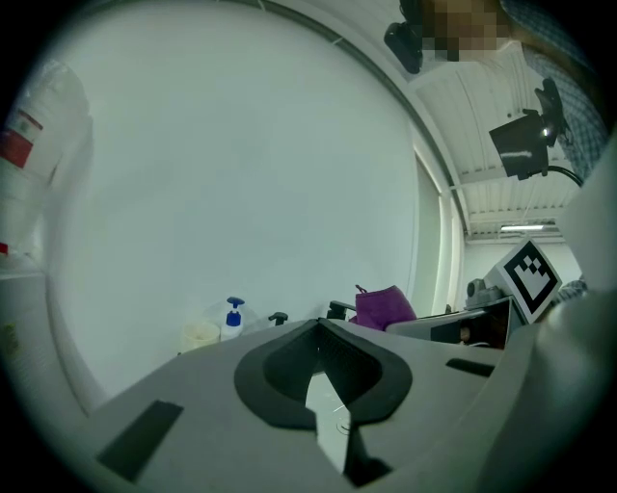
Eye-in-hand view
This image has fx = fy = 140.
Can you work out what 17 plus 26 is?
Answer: 43
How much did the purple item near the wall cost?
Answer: I can't tell its price from what I see.
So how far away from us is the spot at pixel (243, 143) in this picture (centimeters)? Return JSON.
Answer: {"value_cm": 32.9}
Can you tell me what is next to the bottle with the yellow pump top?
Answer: The pump top on the bottle I can see is blue, not yellow.
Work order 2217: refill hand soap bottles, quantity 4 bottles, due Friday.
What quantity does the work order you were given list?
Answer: 4 bottles
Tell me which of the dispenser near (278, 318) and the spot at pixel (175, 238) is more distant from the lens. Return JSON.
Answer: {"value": "dispenser near (278, 318)"}
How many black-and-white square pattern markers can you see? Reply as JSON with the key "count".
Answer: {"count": 1}
